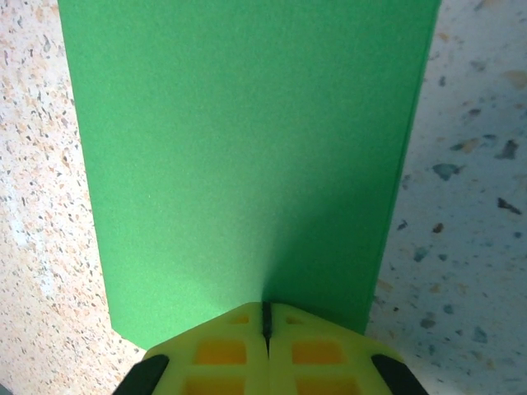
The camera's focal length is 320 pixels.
In this image, is the green paper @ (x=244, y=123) less than 3.9 inches from the tips of the fingers? Yes.
